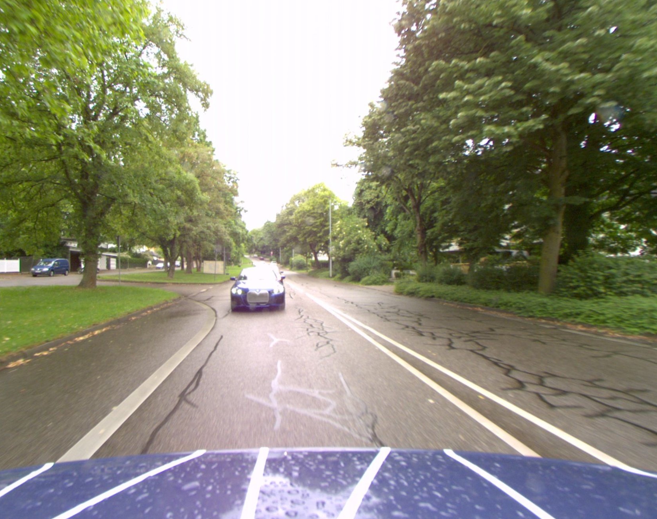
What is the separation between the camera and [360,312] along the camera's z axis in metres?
12.2

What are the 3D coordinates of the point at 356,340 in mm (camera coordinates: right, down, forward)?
(500, 1719, 7843)

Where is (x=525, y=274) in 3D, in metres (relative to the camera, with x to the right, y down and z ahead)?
(6.74, 0.56, 14.28)

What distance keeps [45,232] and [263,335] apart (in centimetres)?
1599

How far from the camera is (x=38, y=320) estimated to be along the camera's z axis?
849 cm

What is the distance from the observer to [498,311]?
12703mm

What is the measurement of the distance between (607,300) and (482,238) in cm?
760

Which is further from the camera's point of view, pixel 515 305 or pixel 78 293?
pixel 78 293

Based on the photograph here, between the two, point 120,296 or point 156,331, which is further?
point 120,296

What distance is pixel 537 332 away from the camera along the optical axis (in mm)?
11310

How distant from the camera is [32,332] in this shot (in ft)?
23.4

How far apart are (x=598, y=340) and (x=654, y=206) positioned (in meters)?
7.87

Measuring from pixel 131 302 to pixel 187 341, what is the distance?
7.23 metres

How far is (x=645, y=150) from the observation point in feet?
56.6

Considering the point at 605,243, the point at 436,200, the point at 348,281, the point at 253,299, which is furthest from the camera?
the point at 348,281

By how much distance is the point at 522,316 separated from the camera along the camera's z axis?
11.8m

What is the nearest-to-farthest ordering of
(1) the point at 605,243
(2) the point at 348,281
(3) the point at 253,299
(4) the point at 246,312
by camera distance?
(3) the point at 253,299 < (4) the point at 246,312 < (1) the point at 605,243 < (2) the point at 348,281

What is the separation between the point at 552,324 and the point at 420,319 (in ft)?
10.8

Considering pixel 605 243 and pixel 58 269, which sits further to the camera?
pixel 58 269

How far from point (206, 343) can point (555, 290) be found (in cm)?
1094

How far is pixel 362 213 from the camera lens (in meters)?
38.0

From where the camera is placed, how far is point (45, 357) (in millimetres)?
6080

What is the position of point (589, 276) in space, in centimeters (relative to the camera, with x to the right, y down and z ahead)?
(677, 46, 1104)
